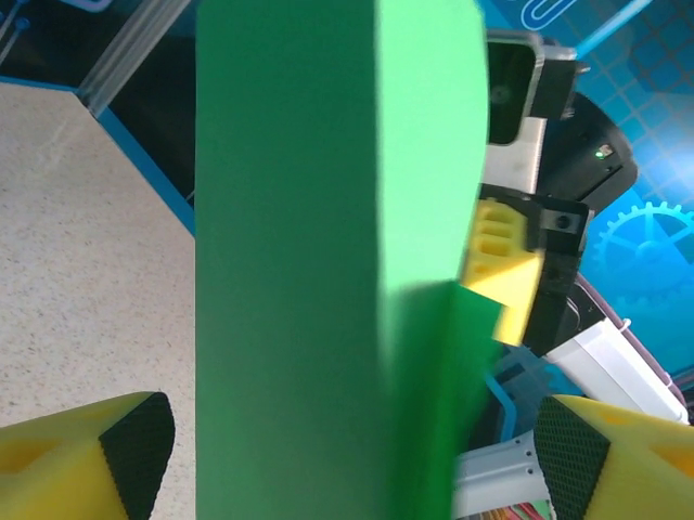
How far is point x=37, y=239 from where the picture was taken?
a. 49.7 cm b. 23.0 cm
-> a.
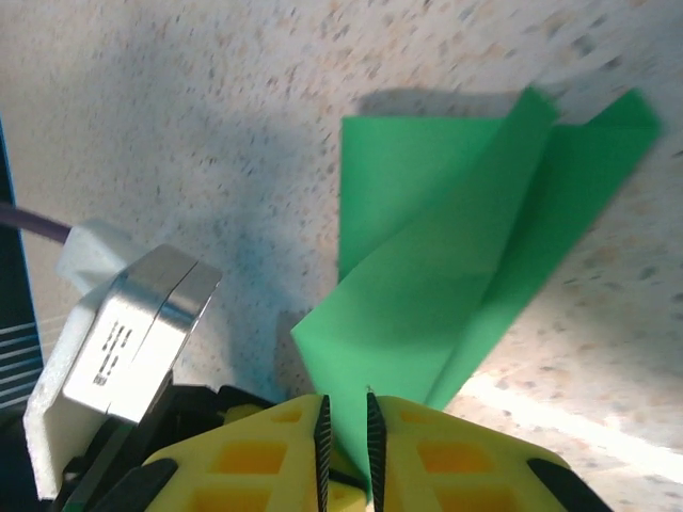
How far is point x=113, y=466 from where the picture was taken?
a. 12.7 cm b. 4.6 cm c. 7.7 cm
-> a.
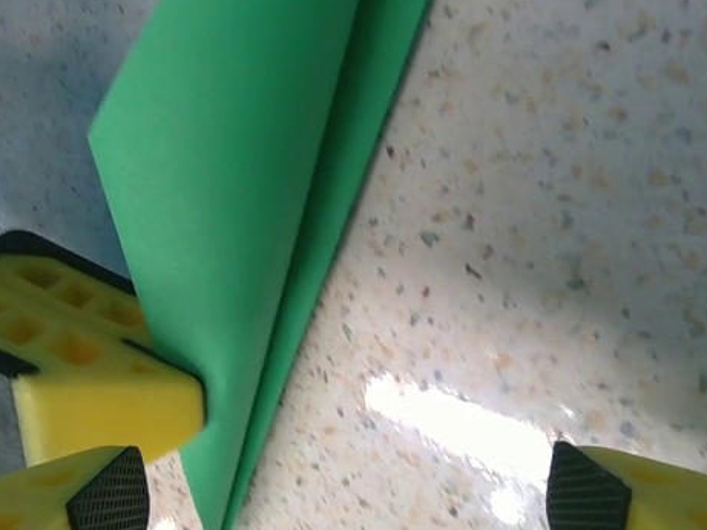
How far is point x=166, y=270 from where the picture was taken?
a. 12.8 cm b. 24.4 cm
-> a.
